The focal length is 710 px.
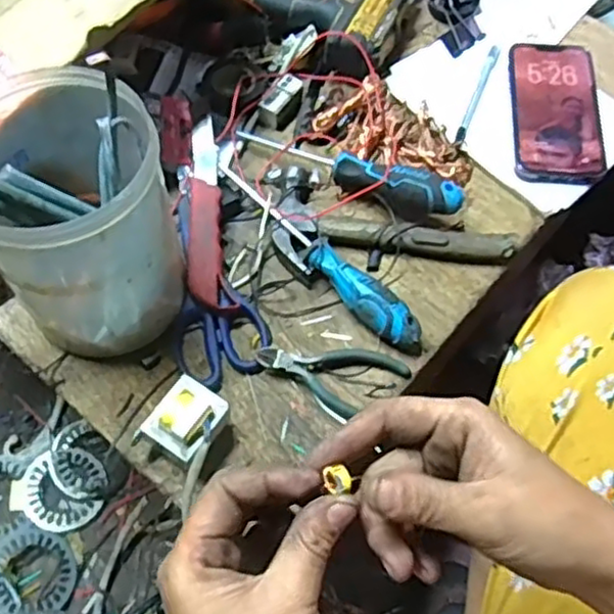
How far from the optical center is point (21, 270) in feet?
1.511

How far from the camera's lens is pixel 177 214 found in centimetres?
60.6

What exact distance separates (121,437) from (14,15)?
32.4cm

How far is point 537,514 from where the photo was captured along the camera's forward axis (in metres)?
0.299

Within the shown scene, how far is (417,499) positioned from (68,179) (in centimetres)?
37.3

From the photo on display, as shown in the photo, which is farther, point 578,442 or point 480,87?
point 480,87

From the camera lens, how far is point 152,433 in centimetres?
49.3

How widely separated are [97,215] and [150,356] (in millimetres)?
173

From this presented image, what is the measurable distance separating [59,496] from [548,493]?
25.97 inches

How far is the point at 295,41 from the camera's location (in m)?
0.687

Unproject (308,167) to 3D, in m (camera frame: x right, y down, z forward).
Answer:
(0.000, -0.129, 0.645)

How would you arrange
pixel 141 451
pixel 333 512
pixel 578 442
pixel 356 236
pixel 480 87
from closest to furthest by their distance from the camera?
1. pixel 333 512
2. pixel 578 442
3. pixel 141 451
4. pixel 356 236
5. pixel 480 87

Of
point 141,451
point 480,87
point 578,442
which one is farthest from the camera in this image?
point 480,87

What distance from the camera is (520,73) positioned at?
2.239 feet

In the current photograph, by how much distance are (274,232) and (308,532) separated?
33.1cm

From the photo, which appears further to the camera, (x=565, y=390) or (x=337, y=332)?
(x=337, y=332)

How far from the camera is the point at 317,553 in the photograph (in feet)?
0.991

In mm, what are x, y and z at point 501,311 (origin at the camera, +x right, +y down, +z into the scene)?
(224, 4, 828)

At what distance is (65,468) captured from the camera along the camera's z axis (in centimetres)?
83.2

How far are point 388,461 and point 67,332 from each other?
30.2cm

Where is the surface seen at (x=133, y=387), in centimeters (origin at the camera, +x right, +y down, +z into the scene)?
(-13.5, 6.2, 55.0)

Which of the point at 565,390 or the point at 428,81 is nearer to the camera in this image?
the point at 565,390

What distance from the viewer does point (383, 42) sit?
0.666 meters
